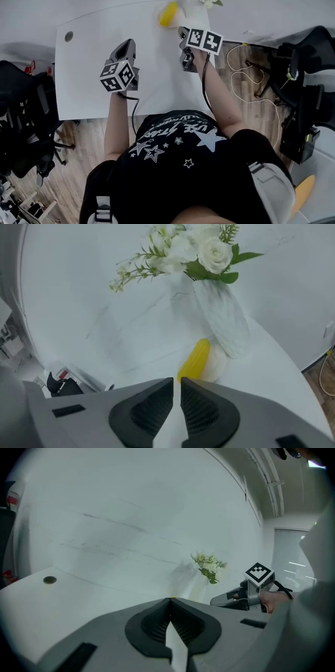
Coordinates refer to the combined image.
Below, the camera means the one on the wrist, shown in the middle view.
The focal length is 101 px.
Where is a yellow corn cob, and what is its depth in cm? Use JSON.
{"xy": [195, 358], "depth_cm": 27.3}
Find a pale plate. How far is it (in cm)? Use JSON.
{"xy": [221, 366], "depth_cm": 24.7}
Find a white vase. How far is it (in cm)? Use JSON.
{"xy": [223, 318], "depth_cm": 17.1}
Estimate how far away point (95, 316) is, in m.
0.388
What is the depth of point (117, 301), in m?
0.340
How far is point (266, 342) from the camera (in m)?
0.208
